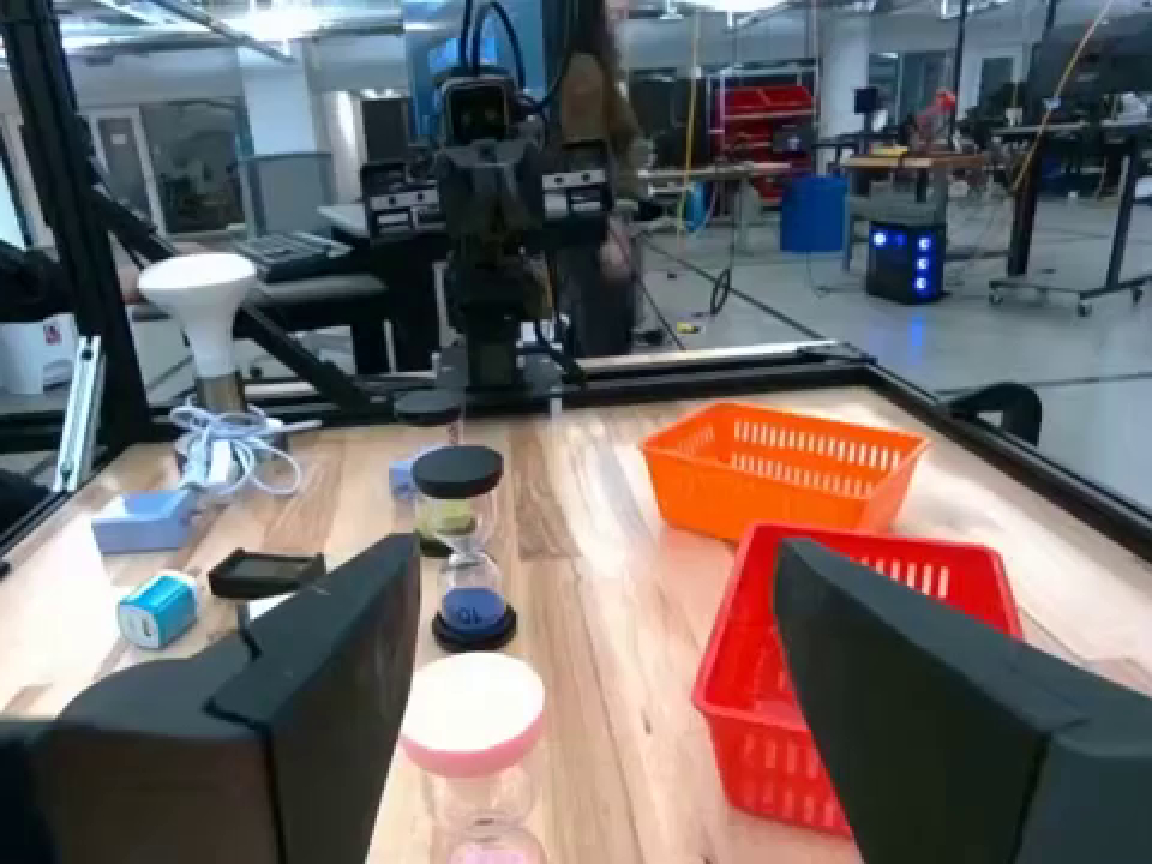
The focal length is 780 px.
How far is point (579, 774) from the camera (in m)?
0.32
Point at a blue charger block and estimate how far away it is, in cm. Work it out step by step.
Location: (142, 524)
Edge pixels: (92, 525), (190, 518)
Size in pixels = sqrt((190 - 92)**2 + (525 - 518)**2) = 98 px
Actual size ~ 6.4 cm
Distance = focal length * actual size / size in pixels = 780 * 6.4 / 98 = 50.9 cm
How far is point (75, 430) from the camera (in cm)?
68.0
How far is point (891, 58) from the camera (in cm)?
433.0
